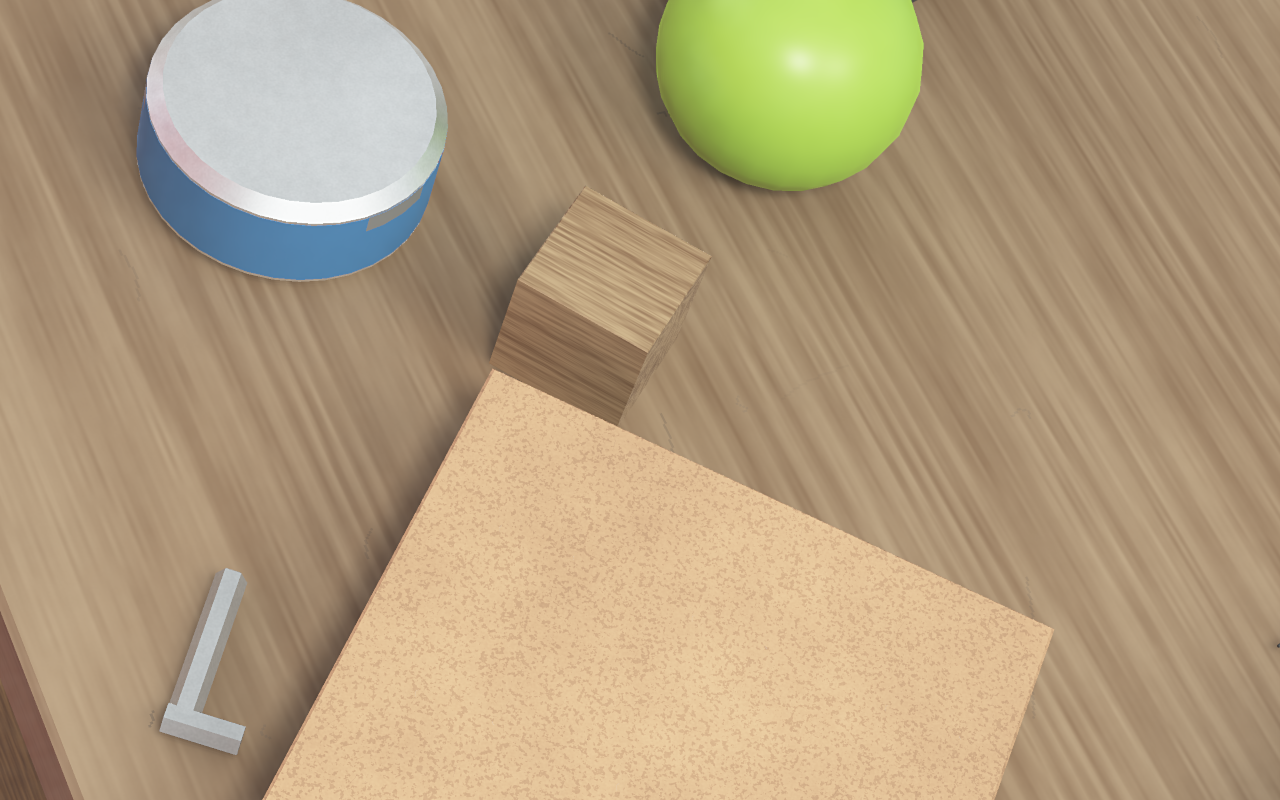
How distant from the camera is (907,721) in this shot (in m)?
0.781

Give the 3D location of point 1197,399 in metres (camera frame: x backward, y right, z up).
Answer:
(-0.918, 0.167, 0.000)

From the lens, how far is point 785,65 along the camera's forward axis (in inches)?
34.20

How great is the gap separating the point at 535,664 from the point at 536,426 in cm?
7.2

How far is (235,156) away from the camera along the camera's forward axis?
839 millimetres

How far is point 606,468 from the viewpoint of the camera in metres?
0.803

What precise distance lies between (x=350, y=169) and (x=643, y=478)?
124mm

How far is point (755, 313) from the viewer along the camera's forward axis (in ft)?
2.941

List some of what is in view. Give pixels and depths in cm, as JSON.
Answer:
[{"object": "hex key", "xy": [204, 670], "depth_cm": 77.9}]

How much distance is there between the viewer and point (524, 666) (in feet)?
2.505

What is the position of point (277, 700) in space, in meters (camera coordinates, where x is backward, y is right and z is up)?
(-0.787, -0.093, -0.077)

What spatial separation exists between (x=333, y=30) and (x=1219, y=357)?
284 millimetres

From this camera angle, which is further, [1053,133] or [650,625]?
[1053,133]

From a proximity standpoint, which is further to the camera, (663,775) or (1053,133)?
(1053,133)

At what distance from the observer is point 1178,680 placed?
0.858m

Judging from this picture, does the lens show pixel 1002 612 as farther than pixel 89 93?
No

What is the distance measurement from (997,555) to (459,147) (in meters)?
0.198

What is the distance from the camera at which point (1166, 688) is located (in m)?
0.856
